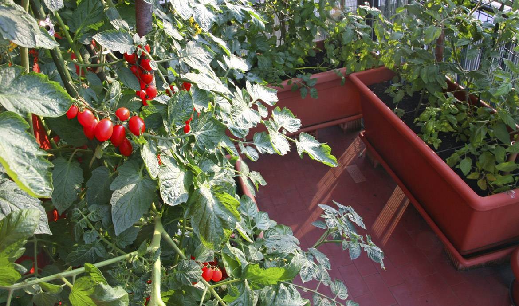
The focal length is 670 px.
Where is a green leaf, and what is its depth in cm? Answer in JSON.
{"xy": [131, 195], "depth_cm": 122.6}
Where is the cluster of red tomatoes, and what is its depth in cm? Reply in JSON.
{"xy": [109, 127], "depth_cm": 119.4}
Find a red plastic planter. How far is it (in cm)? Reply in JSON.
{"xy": [323, 106], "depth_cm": 258.3}
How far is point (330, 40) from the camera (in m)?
2.63
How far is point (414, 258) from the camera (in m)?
2.13
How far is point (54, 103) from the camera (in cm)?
108.9
